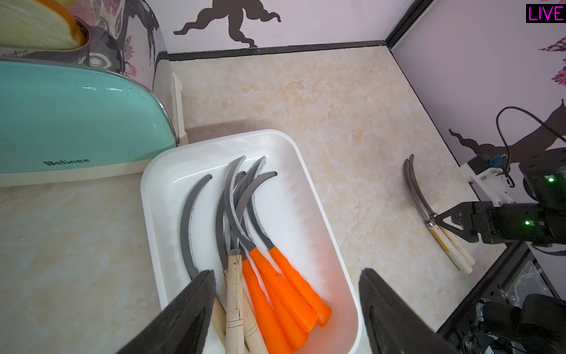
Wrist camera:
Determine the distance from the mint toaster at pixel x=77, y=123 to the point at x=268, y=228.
28.8 cm
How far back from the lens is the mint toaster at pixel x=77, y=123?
20.6 cm
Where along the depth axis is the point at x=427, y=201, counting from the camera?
52.8 cm
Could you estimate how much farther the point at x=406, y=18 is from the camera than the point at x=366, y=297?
59.3 cm
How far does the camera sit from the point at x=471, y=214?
35.7 cm
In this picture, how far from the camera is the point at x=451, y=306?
44.3 cm
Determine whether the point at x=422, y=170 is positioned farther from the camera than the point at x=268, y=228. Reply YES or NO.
YES
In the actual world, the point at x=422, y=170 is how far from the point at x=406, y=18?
50.6 cm
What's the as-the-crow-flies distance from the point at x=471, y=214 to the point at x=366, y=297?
40.5 cm
